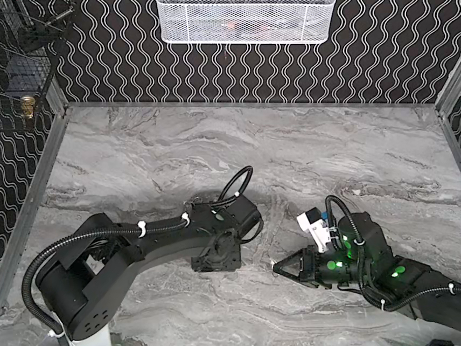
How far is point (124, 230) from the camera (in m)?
0.523
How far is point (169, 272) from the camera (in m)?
0.903
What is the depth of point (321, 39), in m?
0.932
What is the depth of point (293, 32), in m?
0.912
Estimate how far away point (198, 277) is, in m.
0.895
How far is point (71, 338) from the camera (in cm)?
46.3
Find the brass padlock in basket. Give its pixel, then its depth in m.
(27, 101), 0.822 m
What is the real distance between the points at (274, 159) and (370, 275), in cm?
48.9
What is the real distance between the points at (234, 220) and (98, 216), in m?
0.283
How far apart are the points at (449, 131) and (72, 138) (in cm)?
112.2
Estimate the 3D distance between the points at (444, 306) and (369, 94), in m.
0.791
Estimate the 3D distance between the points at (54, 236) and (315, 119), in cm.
77.4
